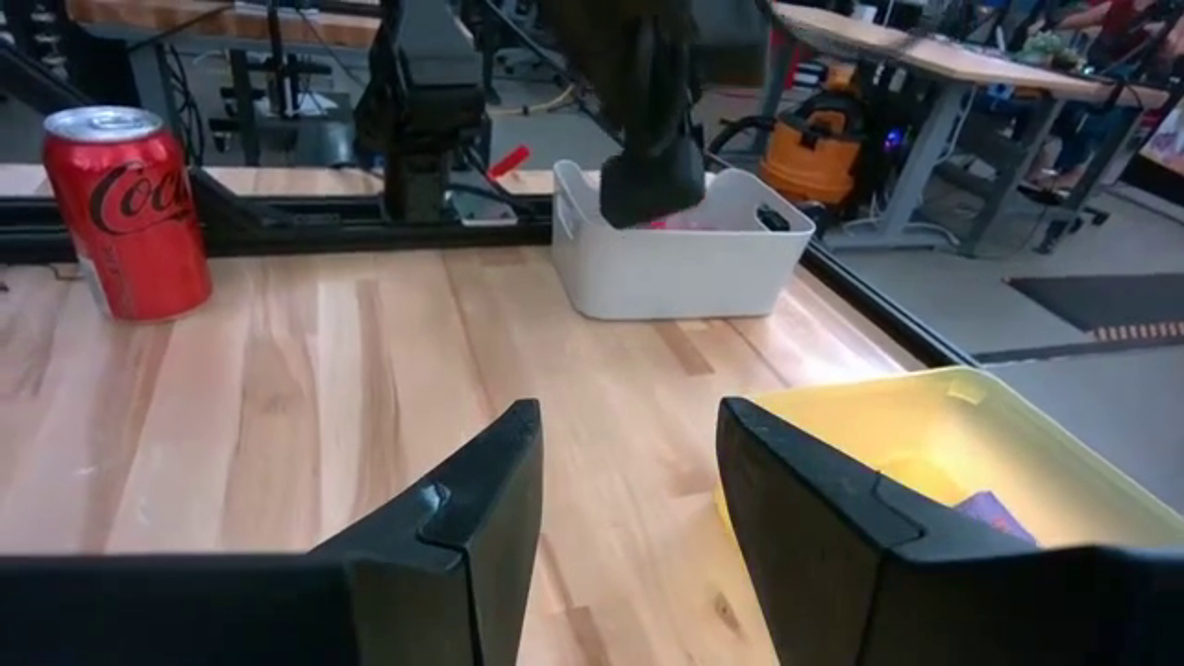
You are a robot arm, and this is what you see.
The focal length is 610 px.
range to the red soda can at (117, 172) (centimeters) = 33
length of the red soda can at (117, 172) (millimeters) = 128
